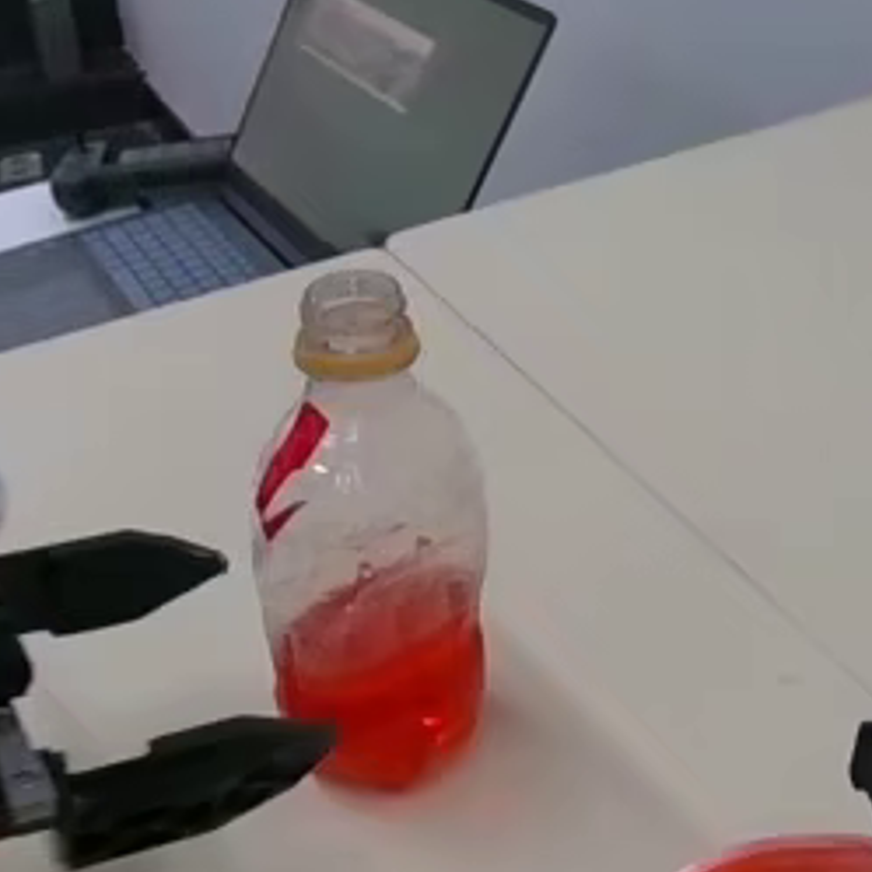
camera-to-red drink at pixel [379, 667] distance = 15 in
